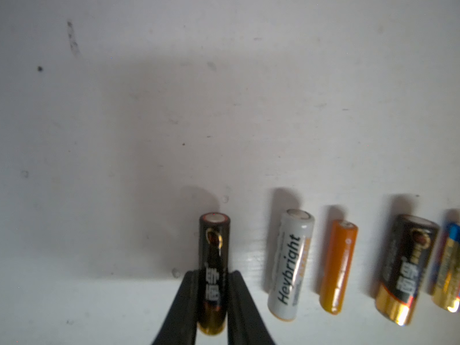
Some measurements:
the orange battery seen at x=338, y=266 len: 5 centimeters
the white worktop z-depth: 9 centimeters
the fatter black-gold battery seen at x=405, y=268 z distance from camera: 9 centimeters
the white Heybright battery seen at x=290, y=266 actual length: 5 centimeters
